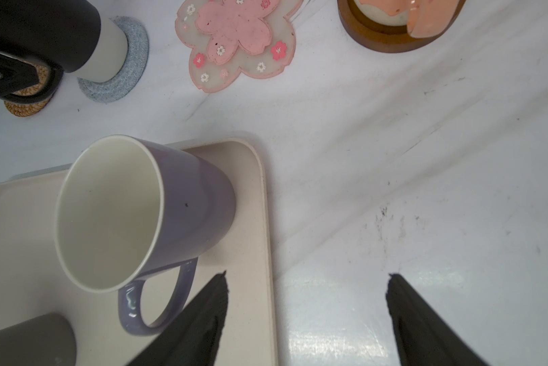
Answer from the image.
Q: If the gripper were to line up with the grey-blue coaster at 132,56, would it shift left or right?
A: left
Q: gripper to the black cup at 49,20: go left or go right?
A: left
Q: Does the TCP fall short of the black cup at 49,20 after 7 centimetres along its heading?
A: yes
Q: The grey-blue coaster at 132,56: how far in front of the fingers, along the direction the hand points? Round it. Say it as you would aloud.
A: twenty-three centimetres
